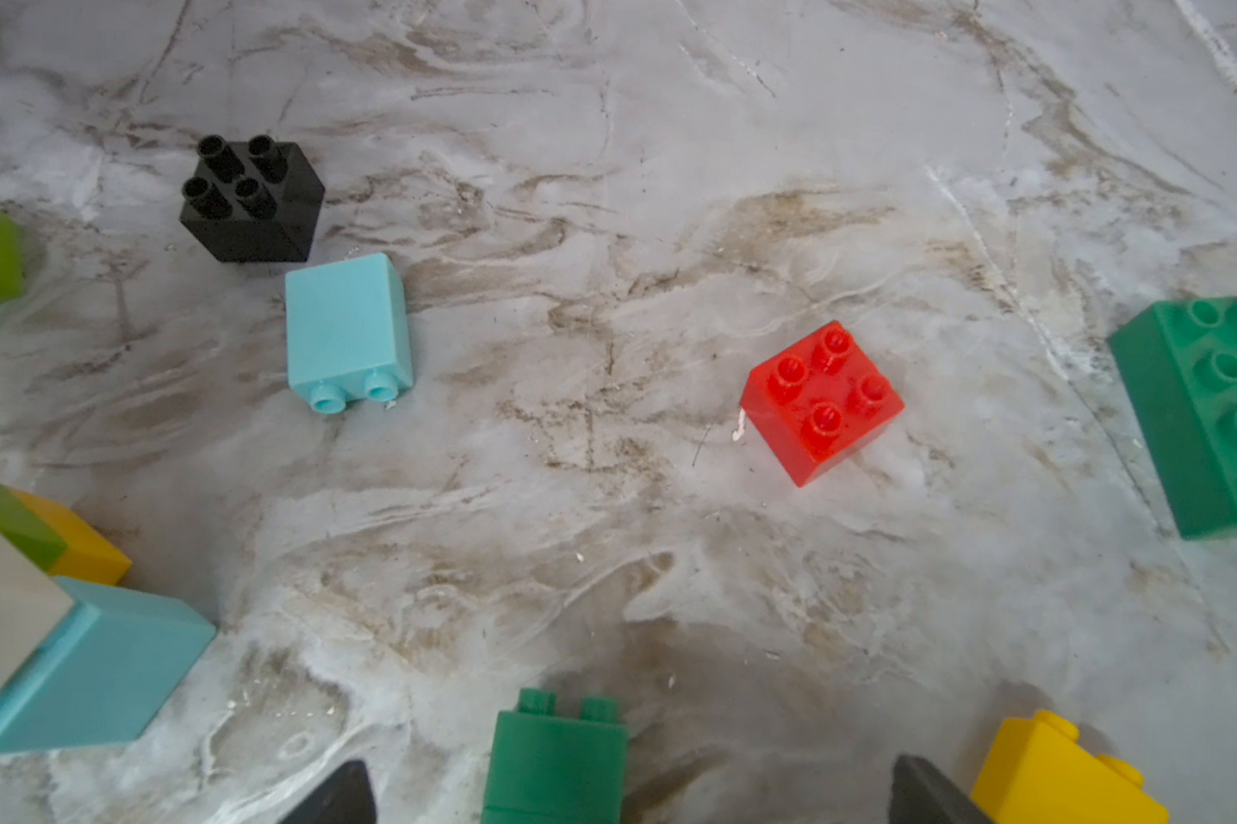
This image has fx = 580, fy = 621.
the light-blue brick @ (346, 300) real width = 0.035 metres
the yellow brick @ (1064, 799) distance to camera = 0.132 metres
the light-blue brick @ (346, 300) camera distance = 0.178 metres
